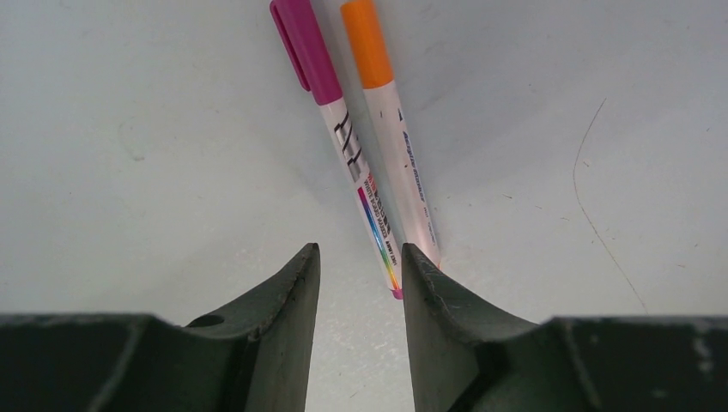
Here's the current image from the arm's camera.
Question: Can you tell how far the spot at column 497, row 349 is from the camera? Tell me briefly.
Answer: Depth: 44 mm.

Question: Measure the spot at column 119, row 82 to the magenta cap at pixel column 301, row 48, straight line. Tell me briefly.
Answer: Around 72 mm.

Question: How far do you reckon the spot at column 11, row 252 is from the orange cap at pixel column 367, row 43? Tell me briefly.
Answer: The distance is about 179 mm.

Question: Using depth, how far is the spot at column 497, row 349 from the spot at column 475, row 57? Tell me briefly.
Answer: That's roughly 132 mm.

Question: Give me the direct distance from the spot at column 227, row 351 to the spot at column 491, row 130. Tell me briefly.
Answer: Straight line: 143 mm.

